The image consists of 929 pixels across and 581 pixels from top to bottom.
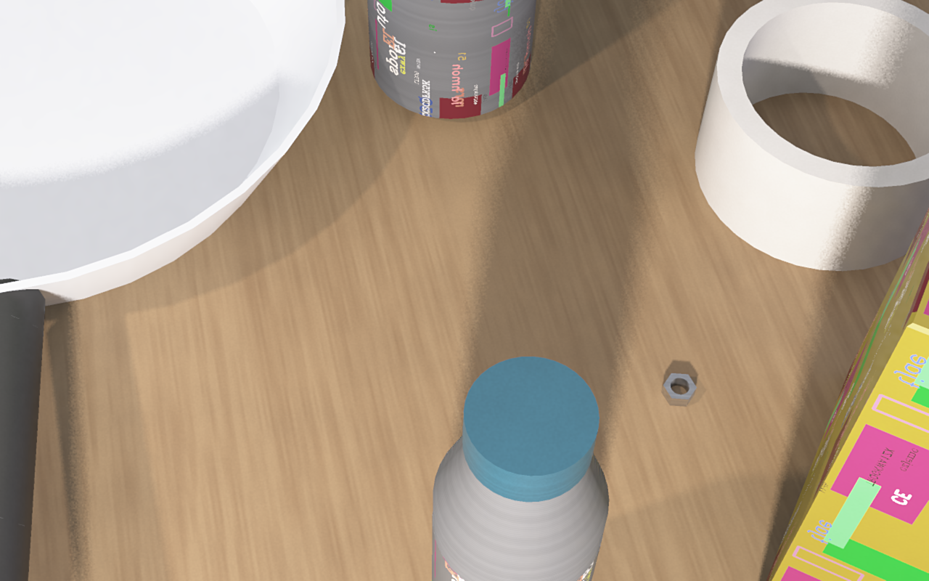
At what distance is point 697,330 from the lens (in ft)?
1.573

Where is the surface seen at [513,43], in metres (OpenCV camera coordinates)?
(0.018, -0.089, 0.503)

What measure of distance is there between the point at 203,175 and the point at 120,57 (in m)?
0.069

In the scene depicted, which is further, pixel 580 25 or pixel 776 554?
pixel 580 25

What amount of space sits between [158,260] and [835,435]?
229mm

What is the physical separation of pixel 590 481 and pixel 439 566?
5.4 centimetres

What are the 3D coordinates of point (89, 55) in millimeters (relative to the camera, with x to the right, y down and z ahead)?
(-145, -91, 539)

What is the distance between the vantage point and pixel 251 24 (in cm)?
55.0

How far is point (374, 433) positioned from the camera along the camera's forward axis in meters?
0.454

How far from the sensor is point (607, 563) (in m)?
0.431

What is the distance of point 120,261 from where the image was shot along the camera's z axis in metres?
0.436

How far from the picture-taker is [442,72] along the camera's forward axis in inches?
19.77

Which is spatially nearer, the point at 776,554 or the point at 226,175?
the point at 776,554

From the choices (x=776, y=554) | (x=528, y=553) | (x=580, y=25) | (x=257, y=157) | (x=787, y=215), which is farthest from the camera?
(x=580, y=25)

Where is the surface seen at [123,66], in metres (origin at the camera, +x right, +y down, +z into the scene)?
(-0.132, -0.086, 0.536)

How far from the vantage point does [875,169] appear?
45.9cm

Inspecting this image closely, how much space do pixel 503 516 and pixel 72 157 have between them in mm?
266

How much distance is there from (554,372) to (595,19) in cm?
28.1

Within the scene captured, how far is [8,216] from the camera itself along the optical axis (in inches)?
19.49

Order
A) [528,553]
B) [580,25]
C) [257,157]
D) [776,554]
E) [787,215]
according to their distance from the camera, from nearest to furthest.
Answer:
[528,553] → [776,554] → [787,215] → [257,157] → [580,25]

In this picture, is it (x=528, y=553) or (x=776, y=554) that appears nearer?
(x=528, y=553)

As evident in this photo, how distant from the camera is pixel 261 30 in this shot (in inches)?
21.60

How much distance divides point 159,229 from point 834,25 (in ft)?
0.840
